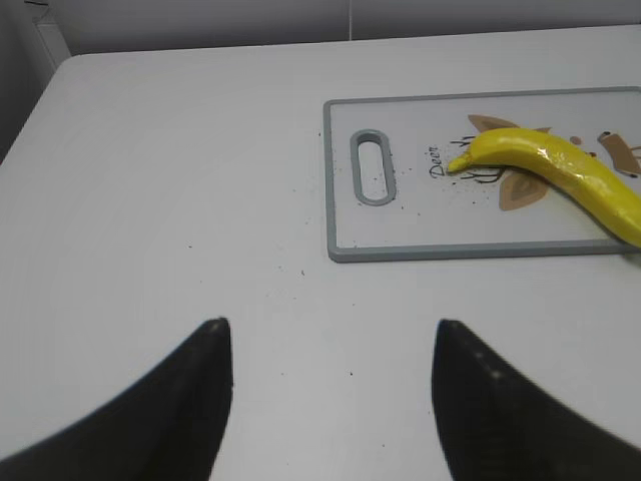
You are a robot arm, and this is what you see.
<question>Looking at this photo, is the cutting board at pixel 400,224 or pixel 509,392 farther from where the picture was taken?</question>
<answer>The cutting board at pixel 400,224</answer>
